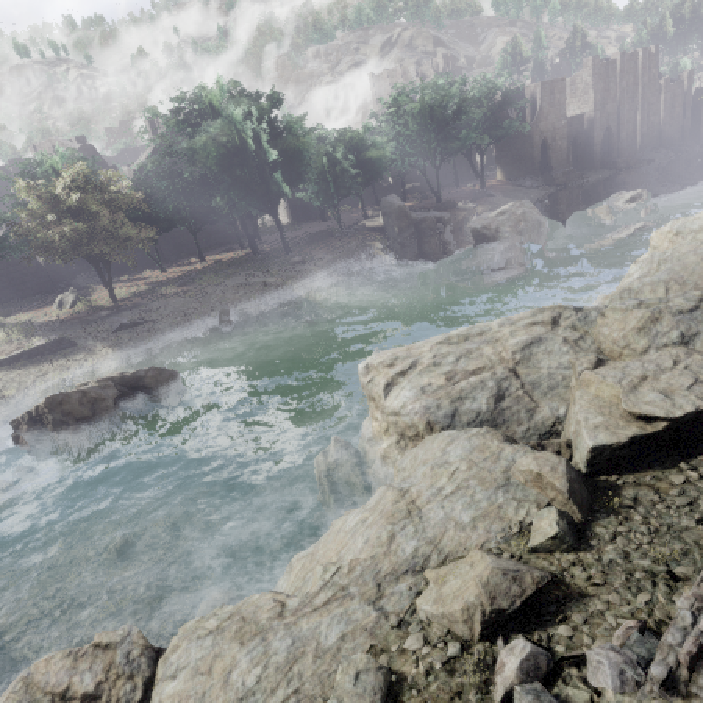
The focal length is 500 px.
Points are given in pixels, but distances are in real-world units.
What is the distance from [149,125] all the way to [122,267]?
65.2 feet

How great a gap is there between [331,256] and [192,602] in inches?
1224

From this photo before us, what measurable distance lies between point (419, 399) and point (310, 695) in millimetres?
7204

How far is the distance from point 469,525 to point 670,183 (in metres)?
59.3

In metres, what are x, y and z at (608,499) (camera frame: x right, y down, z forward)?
(4.26, 2.45, 8.12)

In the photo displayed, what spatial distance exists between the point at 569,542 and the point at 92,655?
753cm

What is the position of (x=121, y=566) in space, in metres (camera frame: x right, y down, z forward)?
(-5.67, 5.31, 12.34)

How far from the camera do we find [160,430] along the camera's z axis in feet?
64.6

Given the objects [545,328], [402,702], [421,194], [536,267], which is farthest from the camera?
[421,194]

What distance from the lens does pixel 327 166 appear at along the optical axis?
43.1m

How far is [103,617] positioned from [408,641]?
7706 mm

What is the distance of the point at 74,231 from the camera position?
27887mm

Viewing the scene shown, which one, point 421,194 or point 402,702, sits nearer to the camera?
point 402,702

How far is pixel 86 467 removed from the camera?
17.9 meters

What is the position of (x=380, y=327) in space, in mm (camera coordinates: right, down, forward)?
(1569, -1276, 26839)

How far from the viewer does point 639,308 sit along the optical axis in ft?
41.8

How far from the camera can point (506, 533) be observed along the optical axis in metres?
8.00

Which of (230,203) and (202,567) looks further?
(230,203)

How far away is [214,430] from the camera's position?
18.7 meters

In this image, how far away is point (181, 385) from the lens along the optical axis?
70.5 feet

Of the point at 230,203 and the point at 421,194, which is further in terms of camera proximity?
the point at 421,194

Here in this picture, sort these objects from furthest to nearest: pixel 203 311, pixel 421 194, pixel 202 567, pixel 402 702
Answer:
pixel 421 194 > pixel 203 311 > pixel 202 567 > pixel 402 702

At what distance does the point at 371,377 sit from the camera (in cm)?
1382
